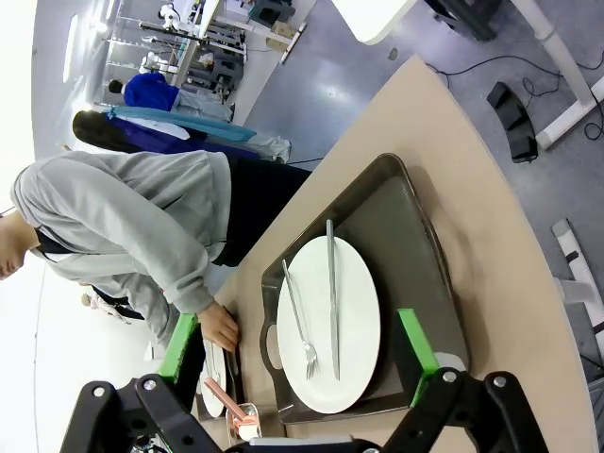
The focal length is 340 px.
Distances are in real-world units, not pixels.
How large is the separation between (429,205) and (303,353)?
0.305 metres

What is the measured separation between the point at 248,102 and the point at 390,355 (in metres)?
3.695

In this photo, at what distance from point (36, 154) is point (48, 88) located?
0.871 meters

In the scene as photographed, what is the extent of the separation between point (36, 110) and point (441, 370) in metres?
4.391

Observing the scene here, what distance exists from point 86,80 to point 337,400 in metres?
4.694

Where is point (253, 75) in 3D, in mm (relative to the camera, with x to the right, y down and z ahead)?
(-571, -1816, 3609)

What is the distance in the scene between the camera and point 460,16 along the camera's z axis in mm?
1067

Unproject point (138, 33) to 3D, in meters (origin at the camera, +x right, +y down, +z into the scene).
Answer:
(-2.075, -2.509, 3.418)

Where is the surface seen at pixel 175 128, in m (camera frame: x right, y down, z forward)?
(-0.824, -0.669, 2.019)

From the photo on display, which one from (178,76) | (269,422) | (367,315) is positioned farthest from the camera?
(178,76)

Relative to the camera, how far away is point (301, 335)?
521 mm

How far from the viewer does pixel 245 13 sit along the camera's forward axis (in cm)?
290.4

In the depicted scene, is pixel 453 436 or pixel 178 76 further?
pixel 178 76

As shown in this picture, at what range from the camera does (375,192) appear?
17.38 inches

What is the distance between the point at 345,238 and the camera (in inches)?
19.07

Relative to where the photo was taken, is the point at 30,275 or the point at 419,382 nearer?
the point at 419,382

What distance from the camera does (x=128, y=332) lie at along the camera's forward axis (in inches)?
170.60

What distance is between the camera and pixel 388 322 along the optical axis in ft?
1.288

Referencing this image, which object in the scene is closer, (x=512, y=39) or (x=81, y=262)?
(x=81, y=262)

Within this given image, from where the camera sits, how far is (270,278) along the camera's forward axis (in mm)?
639

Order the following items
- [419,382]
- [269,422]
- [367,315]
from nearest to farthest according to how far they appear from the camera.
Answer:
1. [419,382]
2. [367,315]
3. [269,422]

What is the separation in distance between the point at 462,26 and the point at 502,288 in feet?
4.812

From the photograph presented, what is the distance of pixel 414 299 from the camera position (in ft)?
1.187
